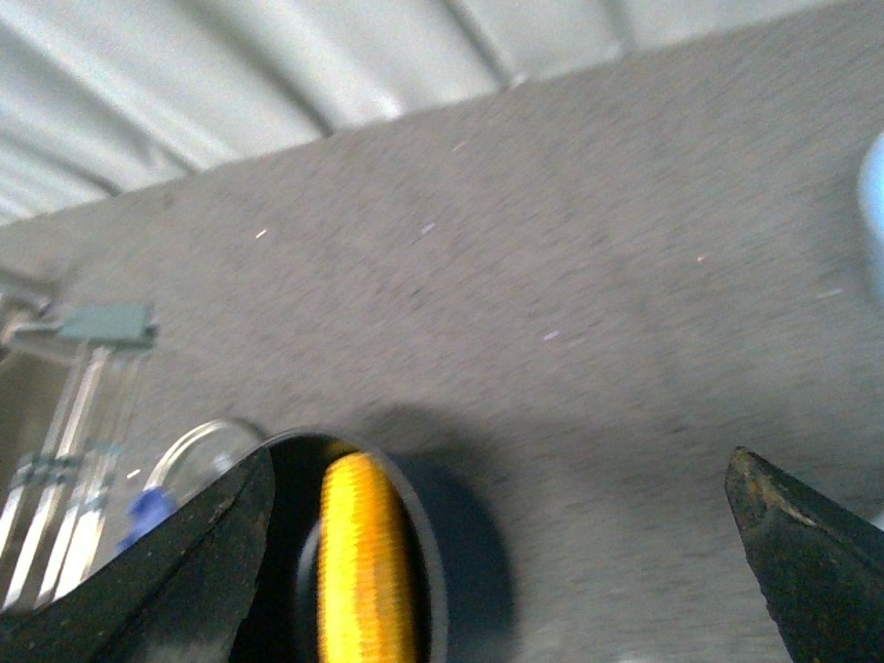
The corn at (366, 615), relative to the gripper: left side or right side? Left
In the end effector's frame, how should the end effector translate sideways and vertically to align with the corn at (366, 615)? Left 44 millimetres, down 171 millimetres
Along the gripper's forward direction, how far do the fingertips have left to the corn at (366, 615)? 81 millimetres
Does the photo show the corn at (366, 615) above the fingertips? No
